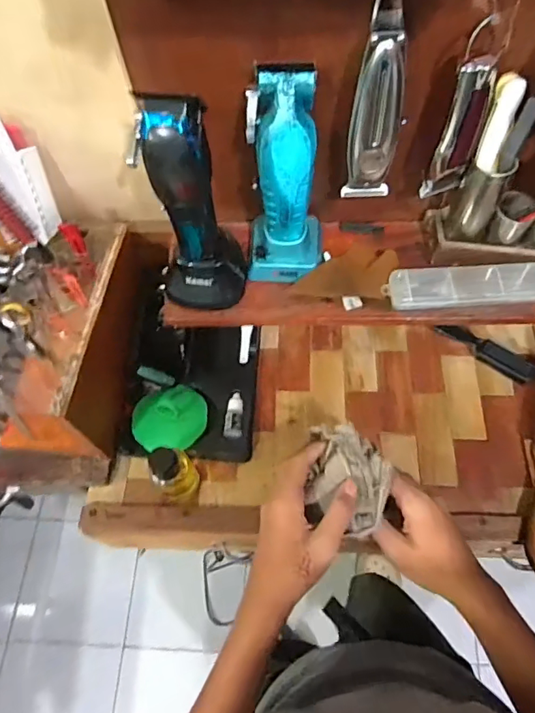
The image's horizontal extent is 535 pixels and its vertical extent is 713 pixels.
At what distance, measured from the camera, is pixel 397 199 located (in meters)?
0.51

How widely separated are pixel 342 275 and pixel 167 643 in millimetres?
1180

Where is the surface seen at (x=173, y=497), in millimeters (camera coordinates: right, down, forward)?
(-93, 141, 503)

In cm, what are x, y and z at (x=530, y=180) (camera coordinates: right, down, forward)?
(24.3, -16.3, 45.5)

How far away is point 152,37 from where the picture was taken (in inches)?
14.11

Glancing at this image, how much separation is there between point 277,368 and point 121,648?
1106 millimetres

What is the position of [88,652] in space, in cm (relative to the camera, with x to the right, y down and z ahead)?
(-46.5, 76.8, 131.7)

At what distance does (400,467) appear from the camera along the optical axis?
1.707ft

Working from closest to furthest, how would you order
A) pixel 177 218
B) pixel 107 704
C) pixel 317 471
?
pixel 177 218 < pixel 317 471 < pixel 107 704

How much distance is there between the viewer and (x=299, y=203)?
0.43m

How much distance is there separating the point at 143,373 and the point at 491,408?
1.263ft

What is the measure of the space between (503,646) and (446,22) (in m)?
0.47

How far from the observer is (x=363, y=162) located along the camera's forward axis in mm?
408

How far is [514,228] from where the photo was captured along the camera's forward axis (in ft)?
1.51

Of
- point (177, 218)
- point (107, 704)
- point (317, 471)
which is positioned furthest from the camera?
point (107, 704)

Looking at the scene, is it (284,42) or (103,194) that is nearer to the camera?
(284,42)

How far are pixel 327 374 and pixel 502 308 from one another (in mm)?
198

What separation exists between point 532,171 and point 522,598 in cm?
122.7

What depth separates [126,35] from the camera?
356 millimetres

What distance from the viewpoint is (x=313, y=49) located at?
0.36 meters

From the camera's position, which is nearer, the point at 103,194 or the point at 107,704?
the point at 103,194

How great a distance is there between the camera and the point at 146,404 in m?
0.54
